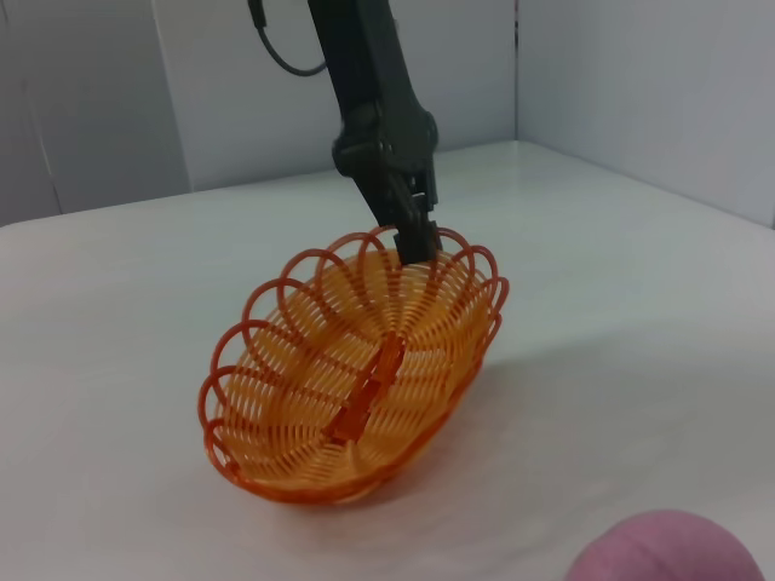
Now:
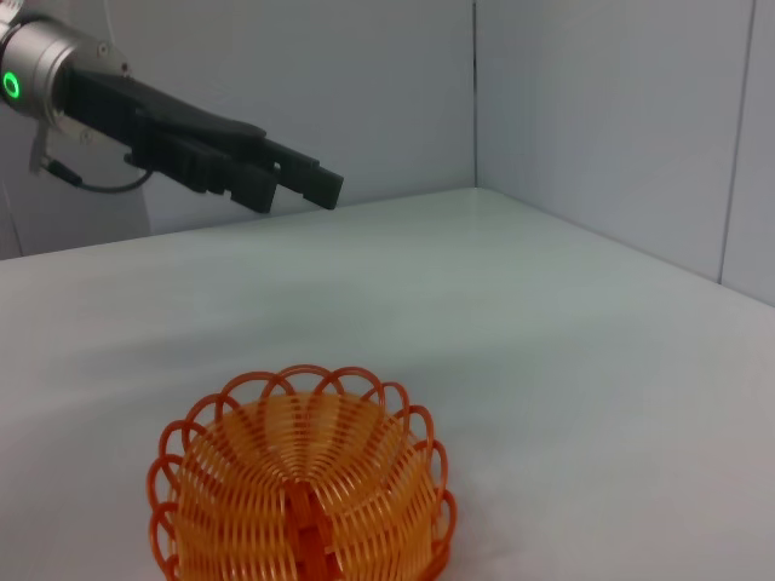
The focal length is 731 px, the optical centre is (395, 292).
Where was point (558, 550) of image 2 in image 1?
[614, 483]
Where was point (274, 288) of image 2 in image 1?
[314, 238]
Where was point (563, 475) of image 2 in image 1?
[616, 413]
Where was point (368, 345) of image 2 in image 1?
hidden
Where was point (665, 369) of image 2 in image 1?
[718, 312]
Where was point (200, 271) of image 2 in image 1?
[240, 223]
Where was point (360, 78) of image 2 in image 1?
[397, 26]
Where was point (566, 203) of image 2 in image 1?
[609, 152]
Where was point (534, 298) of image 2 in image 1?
[579, 245]
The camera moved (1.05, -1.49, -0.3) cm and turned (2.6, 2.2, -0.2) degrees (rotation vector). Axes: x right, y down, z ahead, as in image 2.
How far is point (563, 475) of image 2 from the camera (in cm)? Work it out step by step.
Same point in image 1: (616, 413)
Lens distortion: small
With the camera's turn undone = (616, 413) rotated by (-2.6, -2.2, 0.2) degrees = (587, 447)
Disparity in y = 447 - 475 = -28 px
Pixels from centre = 447 - 292 = 155 px
Depth = (focal length × move down - pixels from centre × move ahead) / disparity = (731 × (-1.49) - 155 × (-0.3)) / (-28) = (-1089.19 - (-46.5)) / (-28) = -1042.69 / (-28) = 37.2 cm
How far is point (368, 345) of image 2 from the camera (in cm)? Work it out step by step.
Same point in image 1: hidden, so can't triangulate
Depth ≈ 51.3 cm
